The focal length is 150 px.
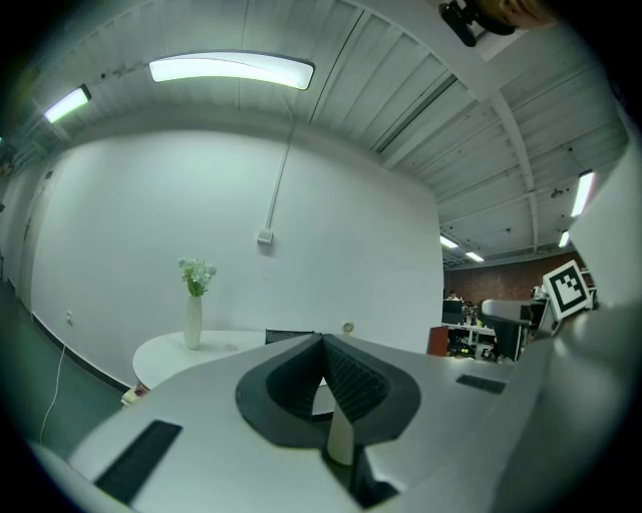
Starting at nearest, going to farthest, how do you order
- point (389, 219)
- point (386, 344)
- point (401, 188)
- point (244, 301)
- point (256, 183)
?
point (244, 301) < point (256, 183) < point (386, 344) < point (389, 219) < point (401, 188)

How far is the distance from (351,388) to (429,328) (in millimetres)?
1852

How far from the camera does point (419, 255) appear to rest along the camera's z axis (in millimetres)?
1437

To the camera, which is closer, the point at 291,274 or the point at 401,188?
the point at 291,274

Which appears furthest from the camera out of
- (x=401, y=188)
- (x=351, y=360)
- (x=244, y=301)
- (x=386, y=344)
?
(x=401, y=188)

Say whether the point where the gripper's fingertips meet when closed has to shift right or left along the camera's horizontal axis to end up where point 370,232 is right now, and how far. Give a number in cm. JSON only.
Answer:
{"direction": "right", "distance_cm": 41.5}

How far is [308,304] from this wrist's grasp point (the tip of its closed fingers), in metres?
0.92

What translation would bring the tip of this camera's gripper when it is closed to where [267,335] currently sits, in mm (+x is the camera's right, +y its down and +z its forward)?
(-250, 296, 507)

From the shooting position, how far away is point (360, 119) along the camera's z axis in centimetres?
118.9

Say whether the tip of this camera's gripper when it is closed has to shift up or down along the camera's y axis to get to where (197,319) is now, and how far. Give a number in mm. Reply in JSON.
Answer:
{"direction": "down", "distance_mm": 189}

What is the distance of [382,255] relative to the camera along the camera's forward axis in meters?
1.26

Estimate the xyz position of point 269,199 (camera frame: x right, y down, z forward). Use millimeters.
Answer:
(-373, -417, 1021)

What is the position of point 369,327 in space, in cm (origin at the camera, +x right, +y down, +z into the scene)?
(38.1, 55.0, 110.4)

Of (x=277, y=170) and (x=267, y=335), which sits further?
(x=277, y=170)

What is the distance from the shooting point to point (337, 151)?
1316 mm

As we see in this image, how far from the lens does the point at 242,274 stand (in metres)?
0.88

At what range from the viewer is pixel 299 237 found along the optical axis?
1044mm

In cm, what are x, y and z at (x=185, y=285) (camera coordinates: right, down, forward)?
(-85.5, 17.3, 75.7)

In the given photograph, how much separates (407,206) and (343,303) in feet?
4.19

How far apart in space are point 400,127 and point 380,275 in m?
1.51

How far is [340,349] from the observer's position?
3.40 inches

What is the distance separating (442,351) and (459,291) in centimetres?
389.3

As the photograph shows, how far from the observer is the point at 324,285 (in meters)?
1.04

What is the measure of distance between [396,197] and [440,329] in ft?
5.17

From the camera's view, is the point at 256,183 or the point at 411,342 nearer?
the point at 256,183

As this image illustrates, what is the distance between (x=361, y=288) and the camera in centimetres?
113.5

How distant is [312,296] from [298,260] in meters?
0.26
